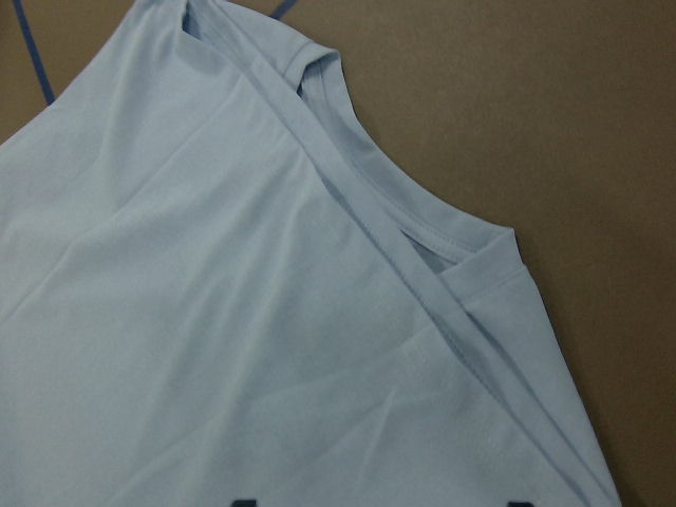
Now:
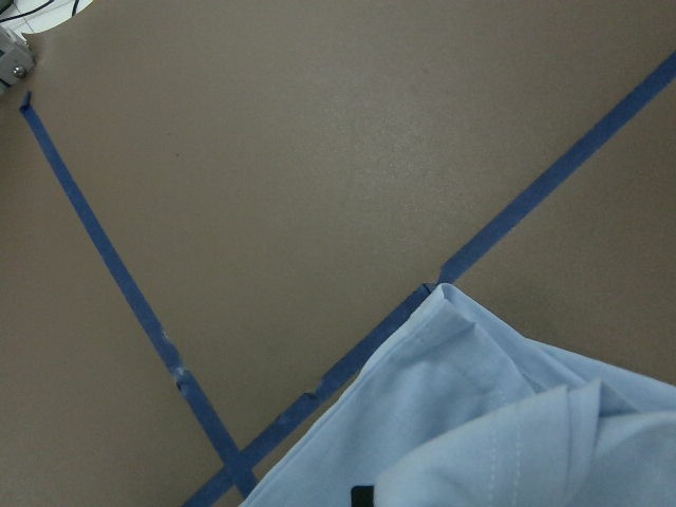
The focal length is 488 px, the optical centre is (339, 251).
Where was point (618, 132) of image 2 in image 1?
out of view
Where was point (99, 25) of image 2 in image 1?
out of view
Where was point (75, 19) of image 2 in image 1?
out of view
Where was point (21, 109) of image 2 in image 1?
out of view
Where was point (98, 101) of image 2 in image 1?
out of view
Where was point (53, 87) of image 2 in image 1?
out of view
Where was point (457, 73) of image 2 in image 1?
out of view
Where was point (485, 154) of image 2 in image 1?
out of view
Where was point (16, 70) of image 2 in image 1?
out of view
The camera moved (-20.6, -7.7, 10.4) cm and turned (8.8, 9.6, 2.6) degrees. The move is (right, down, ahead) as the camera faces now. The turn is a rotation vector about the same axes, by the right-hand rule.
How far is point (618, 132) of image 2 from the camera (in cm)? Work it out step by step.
In image 1: out of view, so can't triangulate
Depth by eye ≈ 23.7 cm
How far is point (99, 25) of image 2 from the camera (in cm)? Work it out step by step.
In image 1: out of view, so can't triangulate
Depth by eye ≈ 41.2 cm
